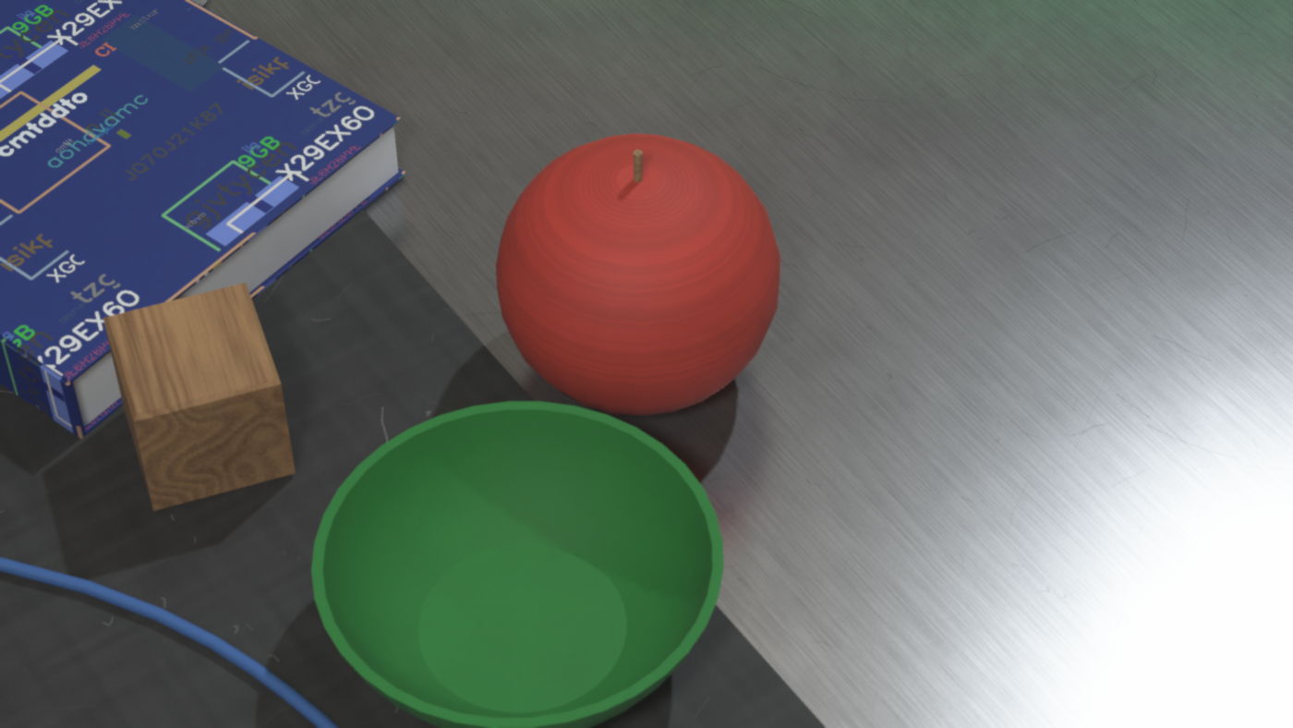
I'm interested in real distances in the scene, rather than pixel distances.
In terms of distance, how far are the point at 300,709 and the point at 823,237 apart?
236 mm

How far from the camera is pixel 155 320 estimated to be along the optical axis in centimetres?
73.2

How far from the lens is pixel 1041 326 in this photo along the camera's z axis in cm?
78.9

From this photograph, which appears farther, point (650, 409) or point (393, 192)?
point (393, 192)

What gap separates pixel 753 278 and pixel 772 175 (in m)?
0.116

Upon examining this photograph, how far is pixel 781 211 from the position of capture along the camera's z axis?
82.3cm

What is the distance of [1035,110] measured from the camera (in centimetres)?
85.5

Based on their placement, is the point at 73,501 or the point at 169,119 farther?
the point at 169,119

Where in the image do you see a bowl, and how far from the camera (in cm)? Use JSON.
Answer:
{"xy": [518, 566], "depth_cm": 72.0}

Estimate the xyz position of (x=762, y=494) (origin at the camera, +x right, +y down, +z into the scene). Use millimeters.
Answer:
(34, 38, 744)

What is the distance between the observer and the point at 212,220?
2.571 ft

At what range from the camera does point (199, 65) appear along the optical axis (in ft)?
2.728

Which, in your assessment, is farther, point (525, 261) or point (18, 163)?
point (18, 163)

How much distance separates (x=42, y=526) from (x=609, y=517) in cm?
16.4

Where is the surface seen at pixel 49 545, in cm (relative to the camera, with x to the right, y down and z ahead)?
(-17.0, 5.2, 73.1)

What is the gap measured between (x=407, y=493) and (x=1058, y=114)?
274 millimetres

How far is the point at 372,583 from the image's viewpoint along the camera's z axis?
70.3cm

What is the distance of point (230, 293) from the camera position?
0.739m
